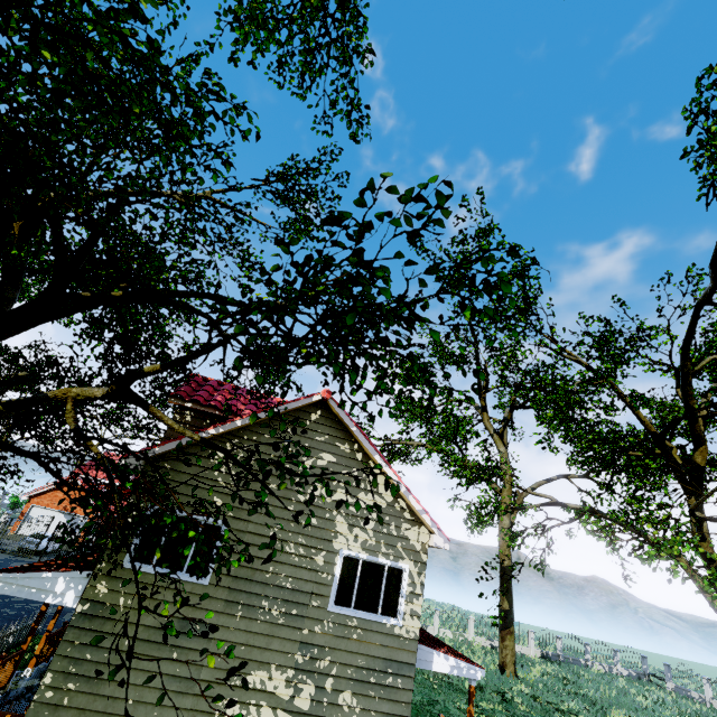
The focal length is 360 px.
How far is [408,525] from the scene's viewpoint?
10.3 metres

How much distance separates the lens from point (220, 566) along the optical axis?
4406mm

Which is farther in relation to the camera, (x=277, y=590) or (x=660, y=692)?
(x=660, y=692)

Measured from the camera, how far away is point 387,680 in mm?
8742

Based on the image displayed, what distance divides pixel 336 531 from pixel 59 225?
948 centimetres

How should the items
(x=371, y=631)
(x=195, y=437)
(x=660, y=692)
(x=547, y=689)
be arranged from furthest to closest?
1. (x=660, y=692)
2. (x=547, y=689)
3. (x=371, y=631)
4. (x=195, y=437)

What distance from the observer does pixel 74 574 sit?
807cm

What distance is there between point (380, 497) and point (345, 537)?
56.6 inches

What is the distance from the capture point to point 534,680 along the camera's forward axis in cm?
2492

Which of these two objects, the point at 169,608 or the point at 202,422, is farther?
the point at 202,422

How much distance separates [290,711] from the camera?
8.07 metres

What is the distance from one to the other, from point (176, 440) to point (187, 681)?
17.2ft

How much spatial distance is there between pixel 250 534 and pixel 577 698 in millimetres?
26199

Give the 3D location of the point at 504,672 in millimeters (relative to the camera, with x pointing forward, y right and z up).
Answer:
(23859, 9730, -20914)

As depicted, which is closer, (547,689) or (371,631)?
(371,631)

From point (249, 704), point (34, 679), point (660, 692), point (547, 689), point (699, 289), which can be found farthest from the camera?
point (660, 692)

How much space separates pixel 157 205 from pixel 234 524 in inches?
302

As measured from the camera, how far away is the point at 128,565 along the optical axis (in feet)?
27.5

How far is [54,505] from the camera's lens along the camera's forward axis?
1341 inches

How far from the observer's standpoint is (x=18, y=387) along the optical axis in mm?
26906

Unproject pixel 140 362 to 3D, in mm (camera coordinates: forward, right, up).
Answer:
(9172, -5575, -100)

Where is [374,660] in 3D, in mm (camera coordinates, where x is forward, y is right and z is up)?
(8844, 401, -7448)

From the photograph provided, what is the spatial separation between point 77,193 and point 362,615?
10575 mm
